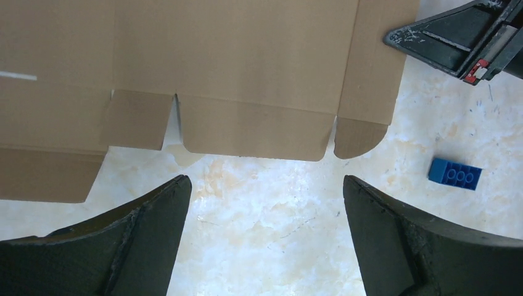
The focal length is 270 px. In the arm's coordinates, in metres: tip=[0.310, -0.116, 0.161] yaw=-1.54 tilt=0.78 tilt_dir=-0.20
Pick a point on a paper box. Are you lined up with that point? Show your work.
Paper box: at (247, 61)
Going straight down, the gripper lands at: (235, 150)
Gap right in the picture ~ 0.012 m
Gap up in the picture ~ 0.094 m
Picture right, in the arm's axes = (cos(yaw), sin(yaw)) = (cos(-1.54), sin(-1.54)) = (0.031, -1.000)
Picture up, in the arm's axes = (-sin(yaw), cos(yaw)) = (1.000, 0.031)
Move = gap right * picture right + gap up * picture up = 0.012 * (0.031, -1.000) + 0.094 * (1.000, 0.031) = (0.094, -0.009) m
New position = tip + move = (0.310, -0.116) + (0.094, -0.009) = (0.404, -0.125) m
Distance to move = sqrt(0.094**2 + (-0.009)**2) = 0.094 m
Lined up (within 0.02 m)? 0.094 >= 0.02, so no
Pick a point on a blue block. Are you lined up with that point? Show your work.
Blue block: at (454, 173)
Going straight down, the gripper lands at: (235, 150)
Gap right in the picture ~ 0.288 m
Gap up in the picture ~ -0.036 m
Picture right, in the arm's axes = (cos(yaw), sin(yaw)) = (cos(-1.54), sin(-1.54)) = (0.031, -1.000)
Picture up, in the arm's axes = (-sin(yaw), cos(yaw)) = (1.000, 0.031)
Move = gap right * picture right + gap up * picture up = 0.288 * (0.031, -1.000) + (-0.036) * (1.000, 0.031) = (-0.027, -0.289) m
New position = tip + move = (0.310, -0.116) + (-0.027, -0.289) = (0.283, -0.405) m
Distance to move = sqrt((-0.027)**2 + (-0.289)**2) = 0.290 m
Lined up (within 0.02 m)? 0.290 >= 0.02, so no
